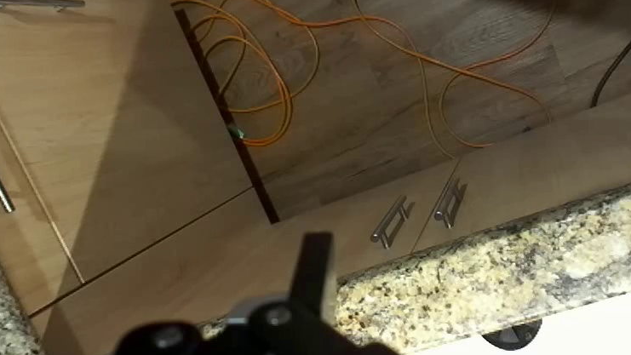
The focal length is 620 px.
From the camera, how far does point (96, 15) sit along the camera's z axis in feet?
4.001

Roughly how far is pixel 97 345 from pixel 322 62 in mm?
838

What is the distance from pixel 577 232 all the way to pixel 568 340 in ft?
0.829

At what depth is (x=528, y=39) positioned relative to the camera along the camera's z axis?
4.344 ft

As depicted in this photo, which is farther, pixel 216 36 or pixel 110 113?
pixel 216 36

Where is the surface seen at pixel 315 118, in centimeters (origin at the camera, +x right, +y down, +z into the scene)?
(0.4, -14.1, 151.9)

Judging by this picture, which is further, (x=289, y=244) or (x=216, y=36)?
(x=216, y=36)

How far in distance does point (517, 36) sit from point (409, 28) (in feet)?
0.789

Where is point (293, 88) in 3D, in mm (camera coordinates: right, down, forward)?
(-49, -212, 1519)

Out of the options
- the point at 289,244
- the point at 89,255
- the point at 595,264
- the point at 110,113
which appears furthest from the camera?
the point at 110,113

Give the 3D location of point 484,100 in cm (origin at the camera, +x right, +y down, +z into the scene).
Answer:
(38.4, -17.4, 138.3)

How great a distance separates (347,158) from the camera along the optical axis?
151.6 cm

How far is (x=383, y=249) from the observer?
70.7cm

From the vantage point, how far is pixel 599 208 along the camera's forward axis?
53.9 cm

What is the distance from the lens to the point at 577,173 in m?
0.675

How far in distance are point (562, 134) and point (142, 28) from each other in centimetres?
86.2

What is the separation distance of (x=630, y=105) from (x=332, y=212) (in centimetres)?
60.5

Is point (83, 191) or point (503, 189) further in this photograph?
point (83, 191)

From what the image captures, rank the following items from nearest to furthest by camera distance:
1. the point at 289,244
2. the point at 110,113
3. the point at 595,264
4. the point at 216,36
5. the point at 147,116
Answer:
1. the point at 595,264
2. the point at 289,244
3. the point at 110,113
4. the point at 147,116
5. the point at 216,36

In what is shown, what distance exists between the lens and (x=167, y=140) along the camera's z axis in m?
1.276

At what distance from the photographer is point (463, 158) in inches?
52.45

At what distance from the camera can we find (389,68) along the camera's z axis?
56.51 inches

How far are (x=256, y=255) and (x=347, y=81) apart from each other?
0.558 metres
